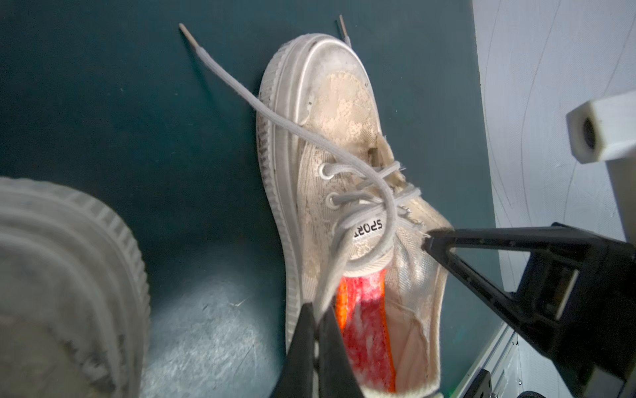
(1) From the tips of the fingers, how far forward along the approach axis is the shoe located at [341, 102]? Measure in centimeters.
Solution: around 11.1 centimeters
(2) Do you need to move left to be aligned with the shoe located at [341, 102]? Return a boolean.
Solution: false
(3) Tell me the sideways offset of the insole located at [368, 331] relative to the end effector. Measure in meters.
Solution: right by 0.036 meters
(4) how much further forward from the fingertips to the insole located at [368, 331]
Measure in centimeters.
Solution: around 3.4 centimeters
